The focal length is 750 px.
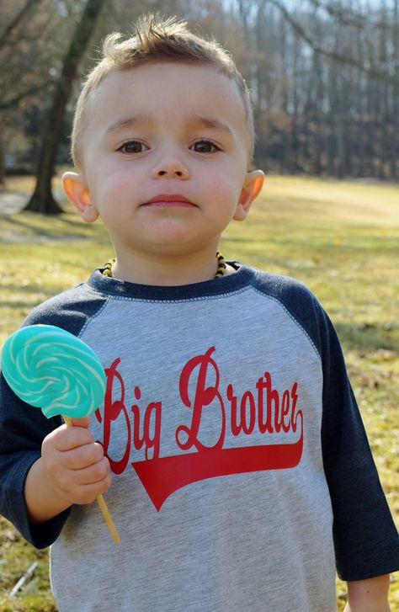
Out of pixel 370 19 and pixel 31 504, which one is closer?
pixel 31 504

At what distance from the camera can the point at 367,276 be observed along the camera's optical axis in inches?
350

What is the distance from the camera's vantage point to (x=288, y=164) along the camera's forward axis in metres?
56.9

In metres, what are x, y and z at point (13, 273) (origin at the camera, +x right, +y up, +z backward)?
(-2.14, 0.38, -8.61)

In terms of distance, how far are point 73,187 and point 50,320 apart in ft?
1.32

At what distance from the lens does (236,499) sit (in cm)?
154

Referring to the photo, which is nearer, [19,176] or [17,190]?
[17,190]

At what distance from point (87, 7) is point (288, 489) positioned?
17152mm

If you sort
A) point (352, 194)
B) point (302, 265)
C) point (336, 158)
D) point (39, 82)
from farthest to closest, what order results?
point (336, 158) → point (352, 194) → point (39, 82) → point (302, 265)

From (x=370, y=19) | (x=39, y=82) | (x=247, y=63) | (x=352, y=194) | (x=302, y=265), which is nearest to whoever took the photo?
(x=302, y=265)

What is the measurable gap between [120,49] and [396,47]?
2588 cm

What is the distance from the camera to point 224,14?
136 ft

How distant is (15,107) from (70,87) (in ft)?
20.8

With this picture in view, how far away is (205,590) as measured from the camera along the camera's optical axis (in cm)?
150

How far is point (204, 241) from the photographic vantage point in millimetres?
1677

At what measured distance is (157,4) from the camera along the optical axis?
24.8 metres

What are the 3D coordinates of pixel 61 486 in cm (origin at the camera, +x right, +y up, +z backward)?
(-27, -35, -146)

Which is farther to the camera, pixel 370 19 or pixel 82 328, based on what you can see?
pixel 370 19

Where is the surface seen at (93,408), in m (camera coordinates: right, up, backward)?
(-0.20, -0.19, -1.40)

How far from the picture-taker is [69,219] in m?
17.8

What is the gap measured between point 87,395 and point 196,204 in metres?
0.49

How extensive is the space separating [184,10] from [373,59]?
18.6 metres

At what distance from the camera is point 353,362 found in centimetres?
492
